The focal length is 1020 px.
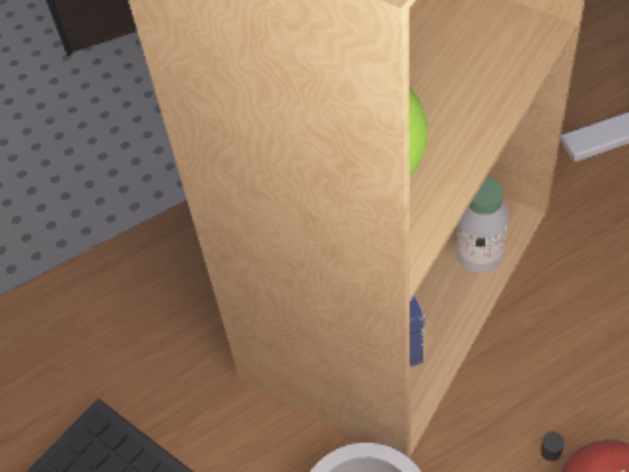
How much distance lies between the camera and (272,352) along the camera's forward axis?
79.8cm

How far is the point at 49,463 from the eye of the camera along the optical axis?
2.741ft

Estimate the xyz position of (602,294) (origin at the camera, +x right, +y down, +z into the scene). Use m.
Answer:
(0.256, 0.052, 0.900)

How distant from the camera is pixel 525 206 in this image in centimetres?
95.3

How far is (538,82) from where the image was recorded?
2.355 feet

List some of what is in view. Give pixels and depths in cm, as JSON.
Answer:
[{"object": "bottle", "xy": [482, 230], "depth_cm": 86.2}]

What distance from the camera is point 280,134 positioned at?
1.811ft

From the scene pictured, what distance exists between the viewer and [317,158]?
55.0cm

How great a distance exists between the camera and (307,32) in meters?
0.471

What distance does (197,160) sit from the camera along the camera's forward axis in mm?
625

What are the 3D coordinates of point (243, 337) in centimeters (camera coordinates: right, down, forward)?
(-5.4, 7.8, 80.6)
